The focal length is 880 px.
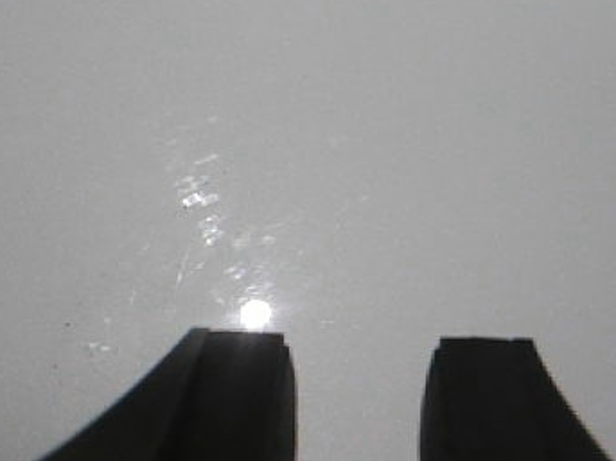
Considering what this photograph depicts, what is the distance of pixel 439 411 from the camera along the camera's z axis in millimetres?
102

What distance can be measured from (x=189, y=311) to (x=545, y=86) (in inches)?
9.26

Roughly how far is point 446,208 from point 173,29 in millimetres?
204

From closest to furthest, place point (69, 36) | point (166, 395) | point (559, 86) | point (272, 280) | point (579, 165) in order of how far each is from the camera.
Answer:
point (166, 395) < point (272, 280) < point (579, 165) < point (559, 86) < point (69, 36)

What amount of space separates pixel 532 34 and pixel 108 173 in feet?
0.84

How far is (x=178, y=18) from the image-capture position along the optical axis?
0.53 meters

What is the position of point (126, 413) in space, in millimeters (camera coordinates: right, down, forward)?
(-19, 19, 95)

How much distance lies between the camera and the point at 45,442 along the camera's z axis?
384mm

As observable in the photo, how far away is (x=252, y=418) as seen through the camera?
9.8 cm

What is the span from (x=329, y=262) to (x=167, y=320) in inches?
3.17

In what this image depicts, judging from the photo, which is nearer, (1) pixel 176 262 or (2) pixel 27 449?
(2) pixel 27 449

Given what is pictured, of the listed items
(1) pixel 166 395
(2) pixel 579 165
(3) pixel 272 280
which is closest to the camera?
(1) pixel 166 395

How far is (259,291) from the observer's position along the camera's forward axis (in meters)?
0.42

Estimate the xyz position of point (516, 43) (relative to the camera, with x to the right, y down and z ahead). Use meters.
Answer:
(0.123, -0.110, 0.511)

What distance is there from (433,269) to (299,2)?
207 millimetres

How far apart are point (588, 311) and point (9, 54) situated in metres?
0.35

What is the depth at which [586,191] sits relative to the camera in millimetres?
447

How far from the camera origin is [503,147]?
0.47m

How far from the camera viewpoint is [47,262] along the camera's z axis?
0.44m

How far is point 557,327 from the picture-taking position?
0.40 meters

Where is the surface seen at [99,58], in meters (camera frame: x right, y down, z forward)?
(-0.120, -0.100, 0.517)

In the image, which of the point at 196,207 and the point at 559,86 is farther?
the point at 559,86

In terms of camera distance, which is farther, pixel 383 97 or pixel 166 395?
pixel 383 97
